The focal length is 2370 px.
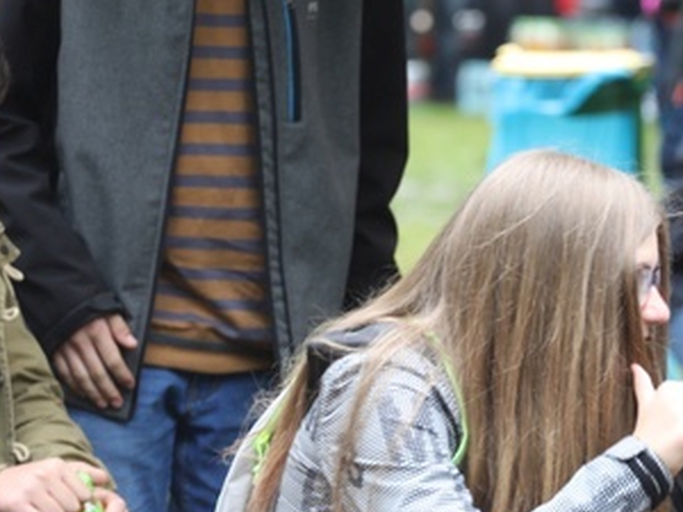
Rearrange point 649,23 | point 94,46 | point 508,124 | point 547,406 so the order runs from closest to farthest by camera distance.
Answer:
point 547,406 → point 94,46 → point 508,124 → point 649,23

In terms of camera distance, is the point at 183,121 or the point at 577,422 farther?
the point at 183,121

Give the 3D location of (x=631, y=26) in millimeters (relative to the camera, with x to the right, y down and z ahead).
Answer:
(1867, -1479, 15210)

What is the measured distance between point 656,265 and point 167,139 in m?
1.17

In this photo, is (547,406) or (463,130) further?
(463,130)

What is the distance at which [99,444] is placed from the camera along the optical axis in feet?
13.4

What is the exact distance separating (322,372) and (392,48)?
129cm

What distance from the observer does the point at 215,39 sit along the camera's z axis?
4.08 metres

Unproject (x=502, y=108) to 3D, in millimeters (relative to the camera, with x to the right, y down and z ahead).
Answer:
(635, -585, 9368)

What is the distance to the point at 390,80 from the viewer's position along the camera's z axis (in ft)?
14.1

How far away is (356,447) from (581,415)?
302 millimetres

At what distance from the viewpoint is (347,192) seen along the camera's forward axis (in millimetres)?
4169

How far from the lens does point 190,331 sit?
4.10 metres

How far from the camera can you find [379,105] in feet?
14.1

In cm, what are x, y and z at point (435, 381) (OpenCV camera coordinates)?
(12, 16, 303)

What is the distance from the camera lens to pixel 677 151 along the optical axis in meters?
6.97

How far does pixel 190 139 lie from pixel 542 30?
7.09 m

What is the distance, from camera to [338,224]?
413 cm

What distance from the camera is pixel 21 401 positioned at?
12.9 feet

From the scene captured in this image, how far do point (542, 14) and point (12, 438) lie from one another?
1394 centimetres

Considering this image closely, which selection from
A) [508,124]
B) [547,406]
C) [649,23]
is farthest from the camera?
[649,23]

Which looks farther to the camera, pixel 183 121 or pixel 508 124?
pixel 508 124

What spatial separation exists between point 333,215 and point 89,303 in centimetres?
45
